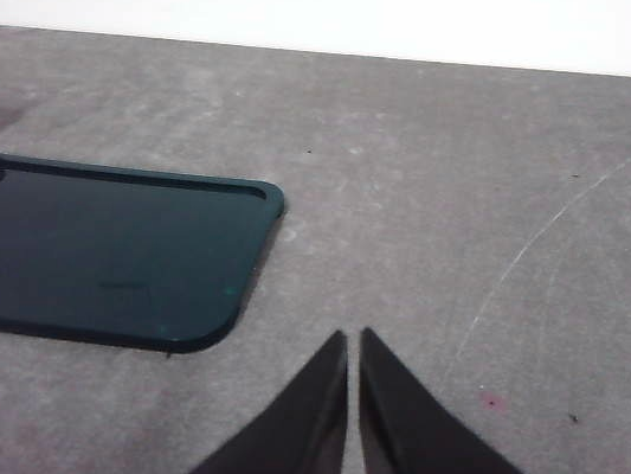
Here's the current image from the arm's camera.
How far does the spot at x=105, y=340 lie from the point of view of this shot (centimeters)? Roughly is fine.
28

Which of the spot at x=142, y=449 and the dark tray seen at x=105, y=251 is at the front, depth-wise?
spot at x=142, y=449

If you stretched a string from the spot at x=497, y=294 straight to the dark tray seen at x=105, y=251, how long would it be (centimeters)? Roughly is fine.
24

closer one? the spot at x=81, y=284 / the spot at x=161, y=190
spot at x=81, y=284

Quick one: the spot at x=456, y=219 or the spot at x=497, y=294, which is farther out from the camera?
spot at x=456, y=219

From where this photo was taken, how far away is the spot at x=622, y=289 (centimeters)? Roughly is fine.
32

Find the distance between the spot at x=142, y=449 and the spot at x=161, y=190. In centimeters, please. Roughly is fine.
21

